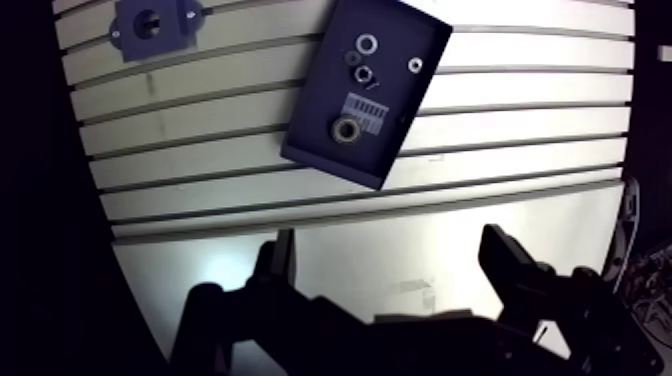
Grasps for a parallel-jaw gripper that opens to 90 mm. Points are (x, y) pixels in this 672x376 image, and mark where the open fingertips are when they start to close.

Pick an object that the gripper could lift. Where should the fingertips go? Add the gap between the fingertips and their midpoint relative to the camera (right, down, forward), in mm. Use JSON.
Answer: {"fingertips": [[350, 89], [378, 66]], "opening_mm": 41, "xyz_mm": [48, -127, 416]}

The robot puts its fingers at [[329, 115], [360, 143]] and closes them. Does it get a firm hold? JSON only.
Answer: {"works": true}

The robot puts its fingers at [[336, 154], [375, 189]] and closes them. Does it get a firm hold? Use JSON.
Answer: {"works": false, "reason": "misses"}

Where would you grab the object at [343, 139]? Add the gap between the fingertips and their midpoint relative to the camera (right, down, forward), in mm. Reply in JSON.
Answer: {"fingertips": [[323, 133], [370, 124]], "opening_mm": 56, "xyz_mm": [29, -73, 441]}

